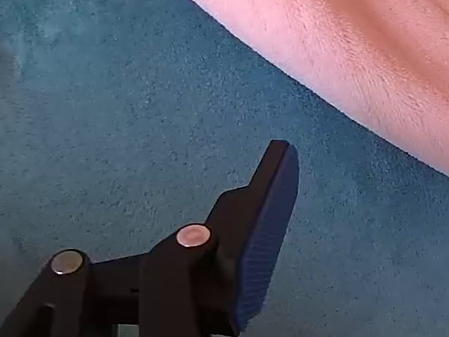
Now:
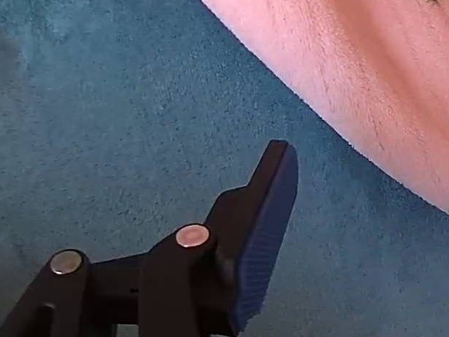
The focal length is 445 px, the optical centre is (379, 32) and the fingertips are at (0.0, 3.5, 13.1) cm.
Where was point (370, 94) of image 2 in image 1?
[356, 65]
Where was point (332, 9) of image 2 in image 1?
out of view
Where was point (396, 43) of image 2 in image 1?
[384, 16]
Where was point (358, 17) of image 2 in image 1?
out of view
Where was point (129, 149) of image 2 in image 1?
[118, 143]
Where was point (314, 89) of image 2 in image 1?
[300, 64]
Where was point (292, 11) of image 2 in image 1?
out of view
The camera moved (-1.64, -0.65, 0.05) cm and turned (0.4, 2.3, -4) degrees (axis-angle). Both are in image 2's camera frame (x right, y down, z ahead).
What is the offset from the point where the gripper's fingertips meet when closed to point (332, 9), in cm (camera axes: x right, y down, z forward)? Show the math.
In image 1: out of view, so can't triangulate
Estimated depth ≈ 15.3 cm
Right of the camera = (x - centre x) · depth / focal length = (332 - 379) · 15.3 / 445 = -1.6 cm
Down from the camera = (y - centre y) · depth / focal length = (9 - 32) · 15.3 / 445 = -0.8 cm
From the fingertips = (right, down, depth) - fingertips = (-1.6, -0.8, 15.3) - (0.0, 3.5, 13.1) = (-1.6, -4.3, 2.2) cm
Between the fingers? no
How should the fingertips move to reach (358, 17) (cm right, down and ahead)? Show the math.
In image 1: out of view, so can't triangulate
Estimated depth ≈ 17.2 cm
Right of the camera = (x - centre x) · depth / focal length = (358 - 379) · 17.2 / 445 = -0.8 cm
Down from the camera = (y - centre y) · depth / focal length = (17 - 32) · 17.2 / 445 = -0.6 cm
From the fingertips = (right, down, depth) - fingertips = (-0.8, -0.6, 17.2) - (0.0, 3.5, 13.1) = (-0.8, -4.1, 4.1) cm
Between the fingers? no
